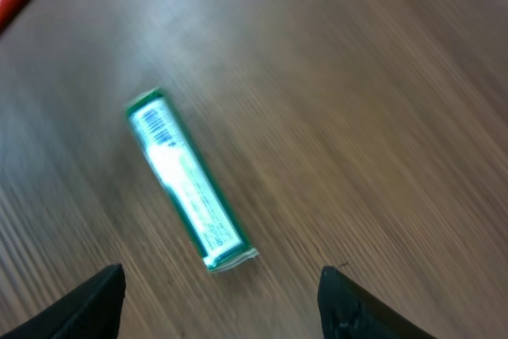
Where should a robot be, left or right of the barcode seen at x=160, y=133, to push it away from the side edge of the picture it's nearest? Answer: left
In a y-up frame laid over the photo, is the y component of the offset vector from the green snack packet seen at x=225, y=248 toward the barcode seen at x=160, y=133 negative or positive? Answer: positive
